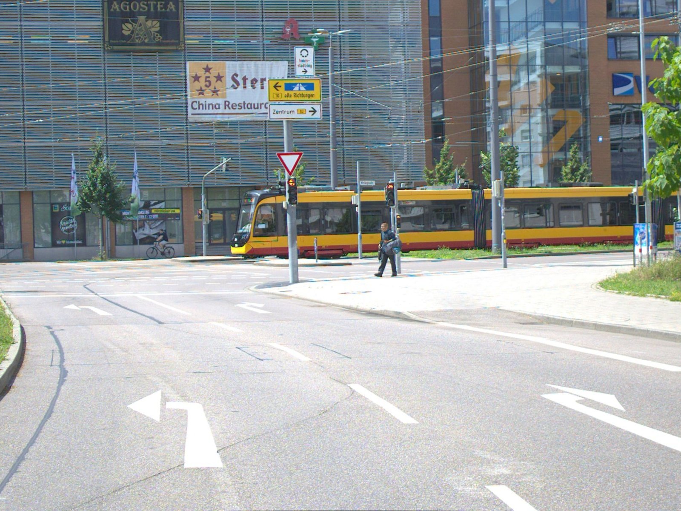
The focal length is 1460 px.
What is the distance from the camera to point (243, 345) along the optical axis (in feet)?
67.7

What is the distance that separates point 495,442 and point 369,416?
1.74 metres

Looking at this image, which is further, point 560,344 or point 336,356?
point 560,344

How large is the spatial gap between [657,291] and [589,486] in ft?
69.0

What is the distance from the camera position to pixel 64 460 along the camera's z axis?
10.00 meters

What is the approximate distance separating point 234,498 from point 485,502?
4.81 feet

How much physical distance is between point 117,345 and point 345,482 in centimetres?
1204

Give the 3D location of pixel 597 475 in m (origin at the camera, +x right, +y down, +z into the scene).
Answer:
(1.62, 1.38, 9.21)

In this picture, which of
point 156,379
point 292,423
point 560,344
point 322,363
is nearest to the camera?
point 292,423

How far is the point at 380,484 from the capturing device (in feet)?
29.3

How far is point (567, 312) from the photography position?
1035 inches

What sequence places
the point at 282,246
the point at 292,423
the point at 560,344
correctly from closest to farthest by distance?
the point at 292,423 → the point at 560,344 → the point at 282,246

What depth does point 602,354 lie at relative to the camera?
18.6 metres

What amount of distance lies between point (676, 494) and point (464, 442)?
2455mm

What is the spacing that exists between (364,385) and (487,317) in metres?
12.0

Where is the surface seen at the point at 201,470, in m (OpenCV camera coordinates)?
(-0.91, 1.40, 9.57)

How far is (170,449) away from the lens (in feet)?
34.5

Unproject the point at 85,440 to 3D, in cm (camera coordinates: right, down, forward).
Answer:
(-191, 138, 1095)

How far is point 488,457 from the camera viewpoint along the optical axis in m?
9.99

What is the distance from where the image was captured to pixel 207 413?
12.7 metres

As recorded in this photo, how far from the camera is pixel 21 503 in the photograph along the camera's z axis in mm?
8533

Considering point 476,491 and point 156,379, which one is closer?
point 476,491

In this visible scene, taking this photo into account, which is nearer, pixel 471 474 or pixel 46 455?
pixel 471 474
